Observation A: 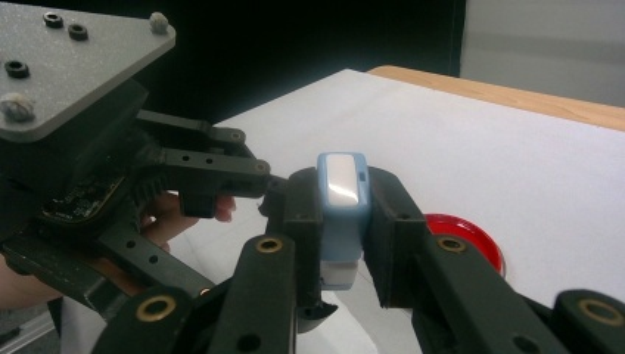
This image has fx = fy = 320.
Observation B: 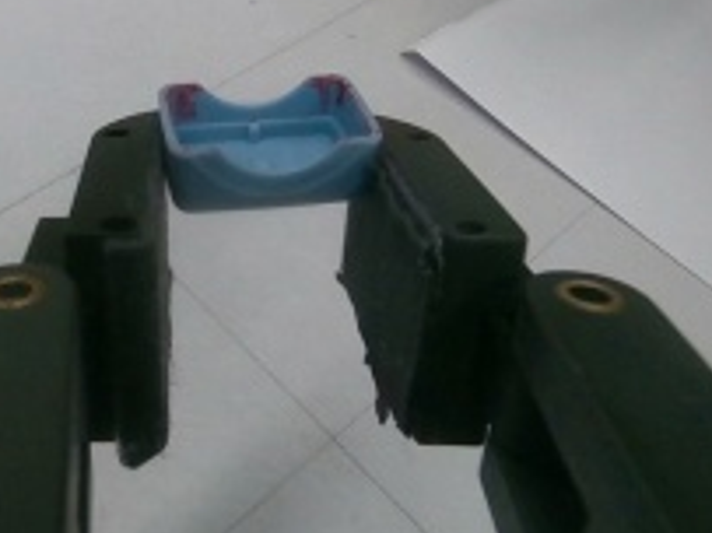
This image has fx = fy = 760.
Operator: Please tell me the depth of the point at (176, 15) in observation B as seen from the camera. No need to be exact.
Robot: 22 cm
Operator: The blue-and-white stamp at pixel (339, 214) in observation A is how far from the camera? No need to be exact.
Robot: 8 cm
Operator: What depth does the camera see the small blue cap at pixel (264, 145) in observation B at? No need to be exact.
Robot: 11 cm
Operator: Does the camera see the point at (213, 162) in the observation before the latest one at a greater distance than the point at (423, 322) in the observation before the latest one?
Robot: yes
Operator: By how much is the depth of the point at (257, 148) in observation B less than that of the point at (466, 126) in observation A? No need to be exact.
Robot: 26 cm
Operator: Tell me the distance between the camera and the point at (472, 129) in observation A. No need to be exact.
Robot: 36 cm
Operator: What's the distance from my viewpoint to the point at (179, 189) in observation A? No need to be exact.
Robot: 14 cm
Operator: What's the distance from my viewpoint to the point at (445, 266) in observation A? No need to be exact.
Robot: 6 cm
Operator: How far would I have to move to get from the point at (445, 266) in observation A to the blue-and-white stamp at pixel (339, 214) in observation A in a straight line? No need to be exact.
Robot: 3 cm
